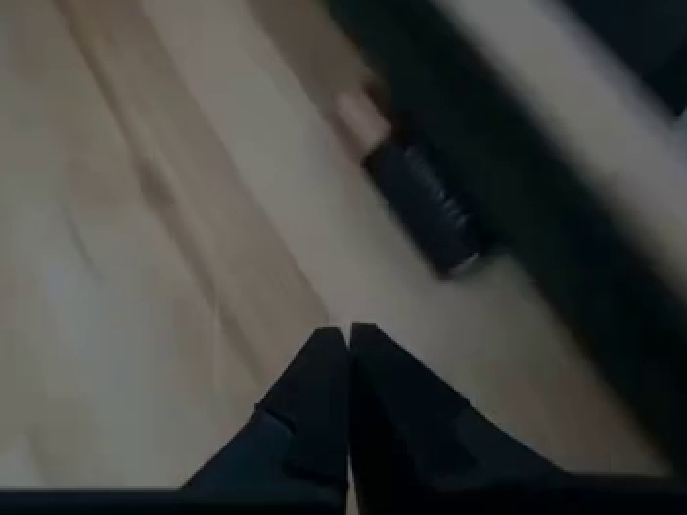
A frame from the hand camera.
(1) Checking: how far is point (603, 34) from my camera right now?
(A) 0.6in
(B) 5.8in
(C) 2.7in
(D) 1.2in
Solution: (B) 5.8in
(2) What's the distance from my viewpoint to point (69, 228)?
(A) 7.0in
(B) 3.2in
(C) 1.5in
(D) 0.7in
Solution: (A) 7.0in
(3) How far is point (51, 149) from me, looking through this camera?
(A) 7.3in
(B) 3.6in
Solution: (A) 7.3in
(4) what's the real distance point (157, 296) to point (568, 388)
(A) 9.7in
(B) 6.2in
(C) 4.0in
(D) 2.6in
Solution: (C) 4.0in
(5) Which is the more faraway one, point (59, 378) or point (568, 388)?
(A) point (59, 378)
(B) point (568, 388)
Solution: (A) point (59, 378)
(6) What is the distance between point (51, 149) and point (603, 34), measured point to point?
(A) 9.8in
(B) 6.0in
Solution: (B) 6.0in
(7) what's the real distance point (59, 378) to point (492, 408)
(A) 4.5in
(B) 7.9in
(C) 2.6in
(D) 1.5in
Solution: (A) 4.5in
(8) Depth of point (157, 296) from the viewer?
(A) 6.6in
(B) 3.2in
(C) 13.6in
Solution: (A) 6.6in
